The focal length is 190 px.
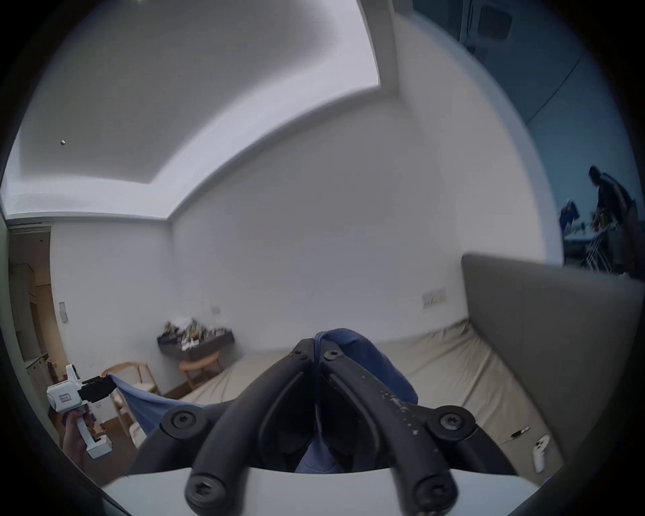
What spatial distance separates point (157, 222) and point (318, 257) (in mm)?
2513

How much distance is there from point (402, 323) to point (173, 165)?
9.058ft

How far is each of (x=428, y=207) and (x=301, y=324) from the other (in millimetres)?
1368

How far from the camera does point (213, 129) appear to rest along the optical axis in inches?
52.90

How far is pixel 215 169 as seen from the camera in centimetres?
168.5

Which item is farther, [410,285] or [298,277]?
[298,277]

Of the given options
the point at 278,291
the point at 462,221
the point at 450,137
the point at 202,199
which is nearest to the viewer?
the point at 450,137

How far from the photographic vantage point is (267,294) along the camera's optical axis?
1678 mm

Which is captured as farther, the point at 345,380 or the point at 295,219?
the point at 295,219

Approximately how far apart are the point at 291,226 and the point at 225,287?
1.03 meters

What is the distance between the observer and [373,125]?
1259 millimetres

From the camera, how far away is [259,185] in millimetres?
1644

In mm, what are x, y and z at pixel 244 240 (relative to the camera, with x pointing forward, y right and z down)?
(1733, -751, -175)

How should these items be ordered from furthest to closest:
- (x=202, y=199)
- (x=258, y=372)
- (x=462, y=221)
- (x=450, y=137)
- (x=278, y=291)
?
(x=202, y=199)
(x=278, y=291)
(x=258, y=372)
(x=462, y=221)
(x=450, y=137)

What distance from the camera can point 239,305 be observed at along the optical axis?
71.47 inches

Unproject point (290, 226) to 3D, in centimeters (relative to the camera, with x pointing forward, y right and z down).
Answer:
(155.7, -27.2, -26.6)

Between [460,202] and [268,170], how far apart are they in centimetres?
158.6

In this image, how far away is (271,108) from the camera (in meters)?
1.34

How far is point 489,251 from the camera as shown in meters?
0.75

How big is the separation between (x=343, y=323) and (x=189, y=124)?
2.20 metres

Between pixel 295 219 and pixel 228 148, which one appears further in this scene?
pixel 228 148

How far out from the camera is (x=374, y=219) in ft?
4.34

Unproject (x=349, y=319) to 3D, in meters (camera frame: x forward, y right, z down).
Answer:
(1.427, 0.209, 0.476)
